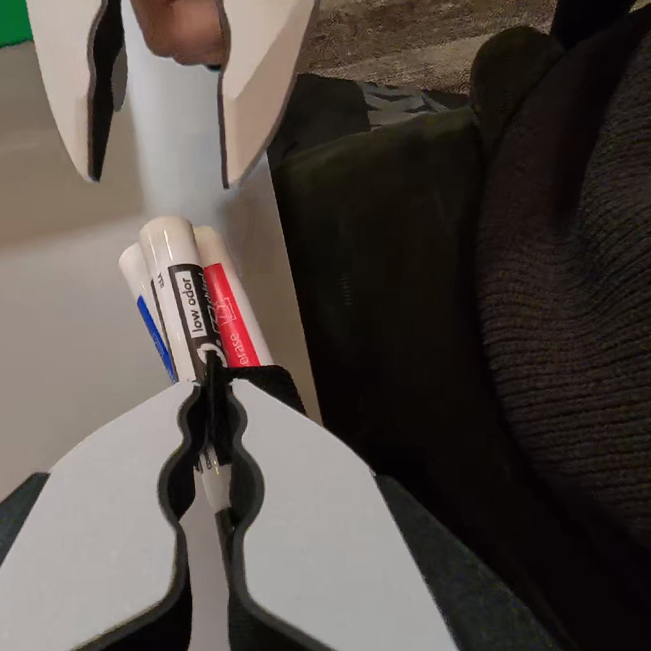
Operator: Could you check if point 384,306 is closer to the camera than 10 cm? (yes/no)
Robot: no
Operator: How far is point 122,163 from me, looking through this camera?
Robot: Estimated at 29.1 cm.
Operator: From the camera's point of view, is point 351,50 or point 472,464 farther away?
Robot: My answer is point 351,50.
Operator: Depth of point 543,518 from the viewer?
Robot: The depth is 27.7 cm.
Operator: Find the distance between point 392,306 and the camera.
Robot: 32.1 cm from the camera.
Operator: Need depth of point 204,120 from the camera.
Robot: It's about 30.6 cm away.
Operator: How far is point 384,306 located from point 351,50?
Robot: ~115.2 cm
